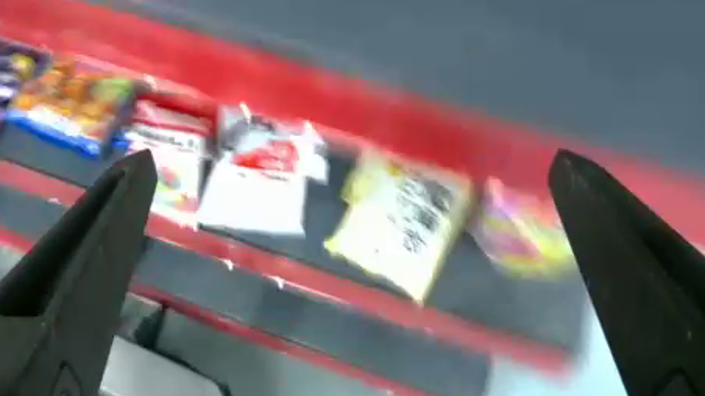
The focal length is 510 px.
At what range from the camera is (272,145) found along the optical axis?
2.290ft

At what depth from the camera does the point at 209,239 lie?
69.4 centimetres

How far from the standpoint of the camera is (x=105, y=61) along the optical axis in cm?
31.2

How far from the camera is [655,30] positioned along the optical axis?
315 millimetres

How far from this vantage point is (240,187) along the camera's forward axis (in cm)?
69.1

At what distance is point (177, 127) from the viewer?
0.697 m

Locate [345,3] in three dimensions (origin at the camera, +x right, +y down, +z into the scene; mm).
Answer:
(-5, -116, 305)

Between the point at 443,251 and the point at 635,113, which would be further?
the point at 443,251

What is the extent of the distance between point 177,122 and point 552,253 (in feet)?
1.707

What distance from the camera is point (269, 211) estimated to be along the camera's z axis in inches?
27.04

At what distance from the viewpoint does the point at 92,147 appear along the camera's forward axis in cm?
69.7

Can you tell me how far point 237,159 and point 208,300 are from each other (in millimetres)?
231

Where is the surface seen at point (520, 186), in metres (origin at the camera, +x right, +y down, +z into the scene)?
(0.093, -0.006, 0.297)

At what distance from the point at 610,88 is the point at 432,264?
1.371 feet

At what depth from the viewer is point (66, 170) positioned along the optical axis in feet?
2.311

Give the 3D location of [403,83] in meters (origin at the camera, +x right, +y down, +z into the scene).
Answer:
(0.027, -0.062, 0.283)

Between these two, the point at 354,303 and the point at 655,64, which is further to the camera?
the point at 354,303

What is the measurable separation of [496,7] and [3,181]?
2.455 ft

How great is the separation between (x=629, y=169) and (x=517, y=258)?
42.1 cm

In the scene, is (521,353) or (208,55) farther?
(521,353)

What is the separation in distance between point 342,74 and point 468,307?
47.9 cm
